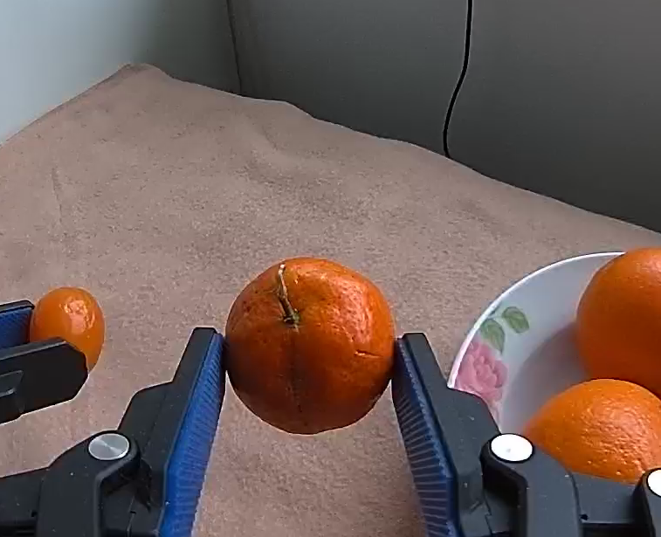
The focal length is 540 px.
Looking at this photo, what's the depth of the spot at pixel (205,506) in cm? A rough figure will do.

The spot at pixel (205,506) is at a depth of 19 cm.

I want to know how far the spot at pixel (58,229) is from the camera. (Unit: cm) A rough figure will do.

The estimated depth of the spot at pixel (58,229) from the camera is 30 cm.

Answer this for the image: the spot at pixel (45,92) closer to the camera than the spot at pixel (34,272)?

No

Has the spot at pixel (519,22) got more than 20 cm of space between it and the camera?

Yes

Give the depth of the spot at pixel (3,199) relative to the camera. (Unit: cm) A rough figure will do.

The camera is separated from the spot at pixel (3,199) by 32 cm.

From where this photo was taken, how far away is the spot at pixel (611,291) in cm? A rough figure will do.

The picture puts the spot at pixel (611,291) at a depth of 18 cm.

